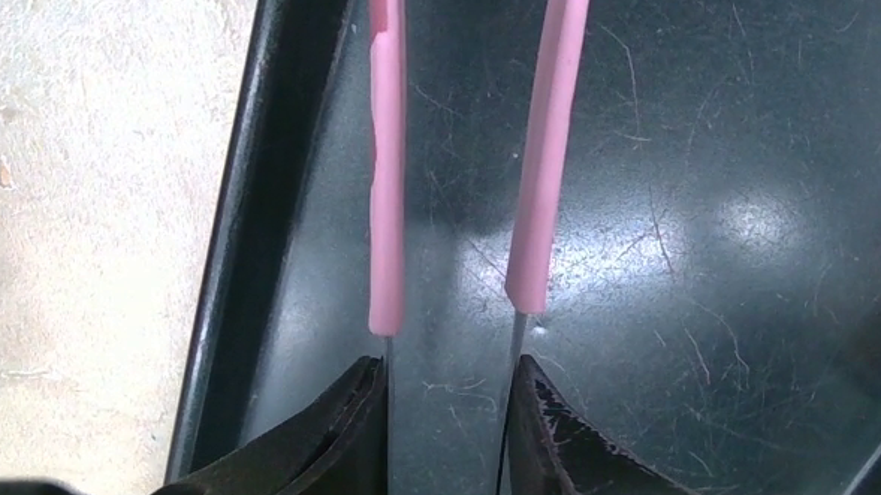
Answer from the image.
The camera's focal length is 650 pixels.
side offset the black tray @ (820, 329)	114 millimeters to the right
